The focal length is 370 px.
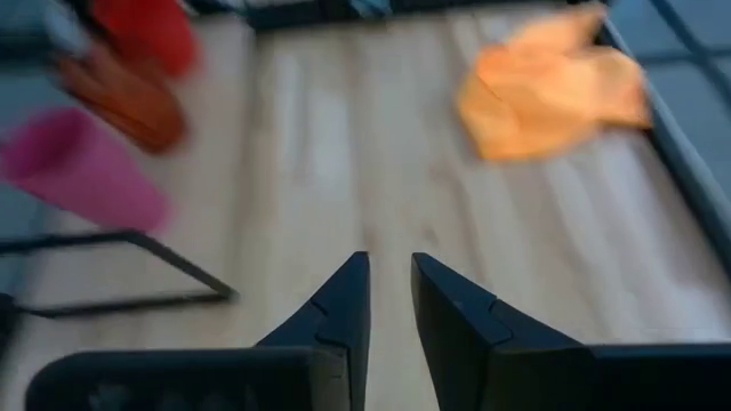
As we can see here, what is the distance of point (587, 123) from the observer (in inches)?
17.43

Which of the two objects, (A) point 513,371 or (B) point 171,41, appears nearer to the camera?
(A) point 513,371

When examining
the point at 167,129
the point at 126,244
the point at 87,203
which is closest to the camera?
the point at 87,203

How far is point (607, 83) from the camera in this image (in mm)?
457

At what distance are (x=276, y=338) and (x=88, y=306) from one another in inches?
16.43

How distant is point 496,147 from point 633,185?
0.159m

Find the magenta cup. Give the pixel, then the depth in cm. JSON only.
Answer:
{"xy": [85, 171], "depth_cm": 28.7}

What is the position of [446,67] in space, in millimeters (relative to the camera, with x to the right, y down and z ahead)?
(120, -197, 532)

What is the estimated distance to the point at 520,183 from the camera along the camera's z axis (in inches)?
17.20

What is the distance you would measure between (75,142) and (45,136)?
0.021 metres

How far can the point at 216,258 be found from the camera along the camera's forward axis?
369 mm

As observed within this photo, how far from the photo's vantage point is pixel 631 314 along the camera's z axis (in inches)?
14.17

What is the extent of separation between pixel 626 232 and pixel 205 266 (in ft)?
1.461

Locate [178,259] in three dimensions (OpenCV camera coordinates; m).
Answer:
(-0.141, 0.042, 0.282)

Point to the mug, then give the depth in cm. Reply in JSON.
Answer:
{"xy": [150, 27], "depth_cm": 42.8}

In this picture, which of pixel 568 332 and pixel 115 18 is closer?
pixel 568 332

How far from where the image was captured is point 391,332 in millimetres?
369

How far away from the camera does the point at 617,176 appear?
431 mm

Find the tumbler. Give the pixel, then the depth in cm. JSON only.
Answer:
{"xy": [120, 97], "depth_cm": 37.1}

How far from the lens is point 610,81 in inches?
18.00
